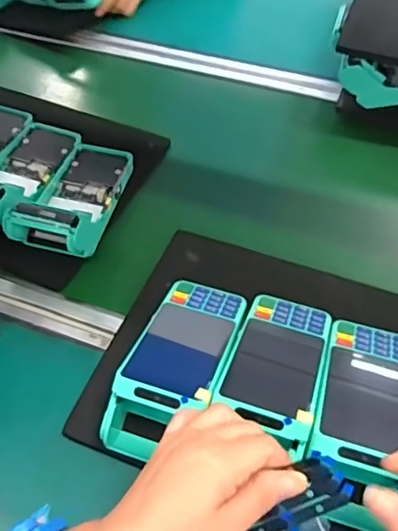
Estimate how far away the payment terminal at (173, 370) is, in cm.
46.5
